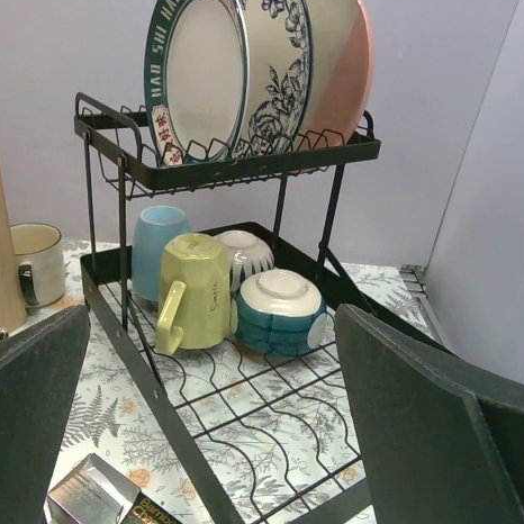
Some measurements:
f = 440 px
Would it be wrong to deny that the cream mug located at 37,242 is to the right of the yellow-green mug located at 195,301, from the camera's perspective?
No
Suppose a tracker confused the two and placed the cream mug located at 37,242 at the yellow-green mug located at 195,301's location. In the image, is its error toward the left or right?
Right
